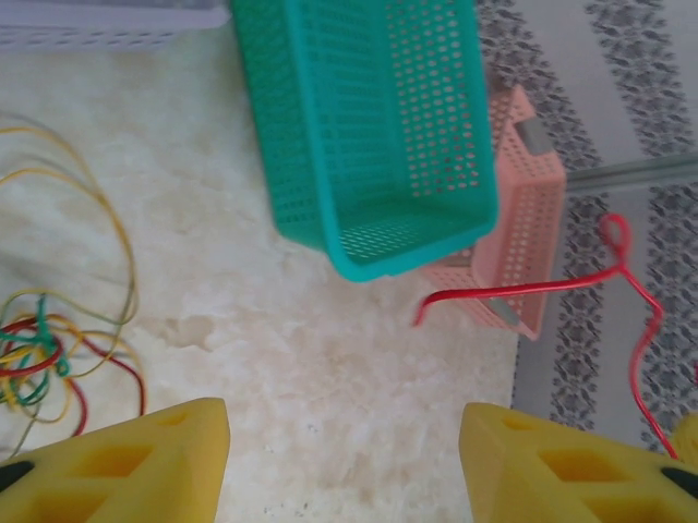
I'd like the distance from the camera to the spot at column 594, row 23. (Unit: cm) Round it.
52
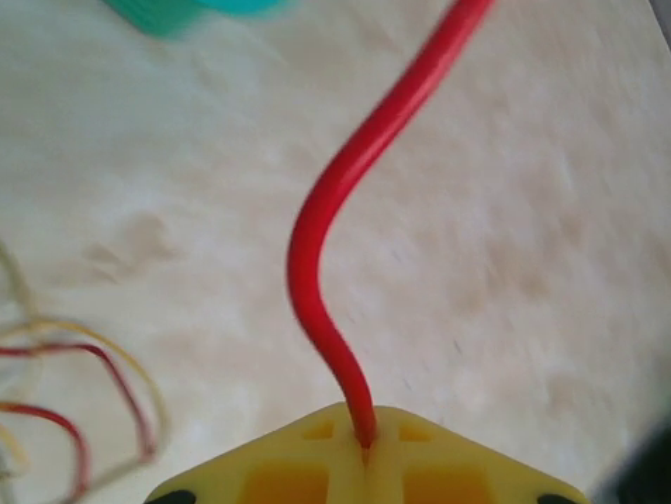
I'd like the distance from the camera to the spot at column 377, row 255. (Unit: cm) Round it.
34
